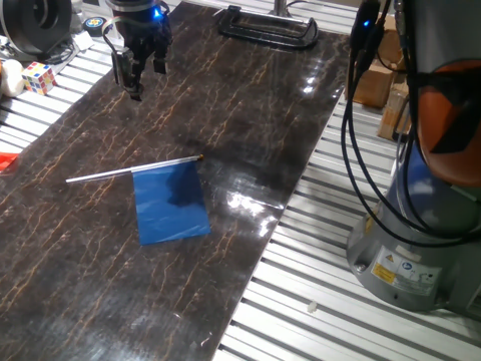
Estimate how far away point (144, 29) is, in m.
0.706
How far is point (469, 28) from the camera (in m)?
0.435
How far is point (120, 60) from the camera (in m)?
0.713
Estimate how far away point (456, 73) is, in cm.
45.5
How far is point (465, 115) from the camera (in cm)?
46.1
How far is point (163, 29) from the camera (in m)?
0.797
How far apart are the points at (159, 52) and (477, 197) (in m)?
0.554
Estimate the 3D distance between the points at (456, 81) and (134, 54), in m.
0.470
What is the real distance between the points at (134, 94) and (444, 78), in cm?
48.2
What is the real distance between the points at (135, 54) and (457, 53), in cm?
46.7
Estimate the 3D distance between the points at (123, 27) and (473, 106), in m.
0.493
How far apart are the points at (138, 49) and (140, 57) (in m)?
0.013
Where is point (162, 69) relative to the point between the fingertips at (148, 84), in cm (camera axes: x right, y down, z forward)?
2.3, -3.1, 1.8
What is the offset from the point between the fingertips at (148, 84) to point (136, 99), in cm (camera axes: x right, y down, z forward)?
-1.7, 3.2, -3.2
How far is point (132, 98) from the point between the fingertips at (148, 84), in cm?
5.5
